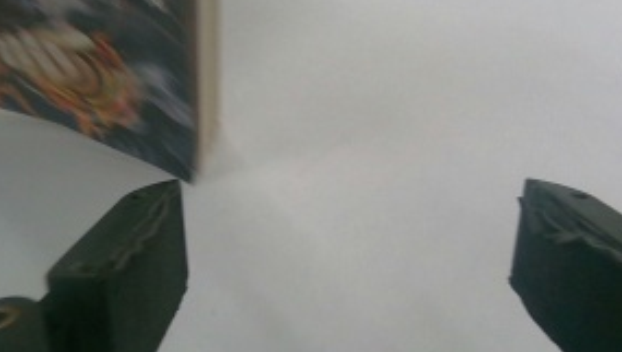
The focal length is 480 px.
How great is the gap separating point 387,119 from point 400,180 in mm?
40

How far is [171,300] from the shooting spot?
0.084m

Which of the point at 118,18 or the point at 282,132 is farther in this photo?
the point at 282,132

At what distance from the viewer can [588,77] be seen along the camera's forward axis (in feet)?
0.886

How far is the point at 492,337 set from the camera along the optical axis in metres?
0.183

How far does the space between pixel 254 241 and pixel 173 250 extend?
0.392 feet

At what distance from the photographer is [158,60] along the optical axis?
186 mm

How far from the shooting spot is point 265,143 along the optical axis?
0.237 m

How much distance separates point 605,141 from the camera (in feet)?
0.794

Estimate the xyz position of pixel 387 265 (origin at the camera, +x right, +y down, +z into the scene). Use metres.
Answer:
(0.032, 0.038, 0.200)

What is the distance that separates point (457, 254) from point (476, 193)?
35 mm

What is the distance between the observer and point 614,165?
232mm

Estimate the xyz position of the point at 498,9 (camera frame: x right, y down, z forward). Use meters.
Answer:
(0.122, -0.107, 0.308)

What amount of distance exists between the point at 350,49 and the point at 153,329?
235mm

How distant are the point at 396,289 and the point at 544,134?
12.1cm

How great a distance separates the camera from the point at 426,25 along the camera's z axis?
11.71 inches

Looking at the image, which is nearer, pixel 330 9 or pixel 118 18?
pixel 118 18

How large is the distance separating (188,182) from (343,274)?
0.085 m

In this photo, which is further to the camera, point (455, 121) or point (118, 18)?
point (455, 121)

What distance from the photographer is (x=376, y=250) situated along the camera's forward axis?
0.204 m

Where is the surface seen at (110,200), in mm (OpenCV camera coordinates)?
(-93, 11, 219)
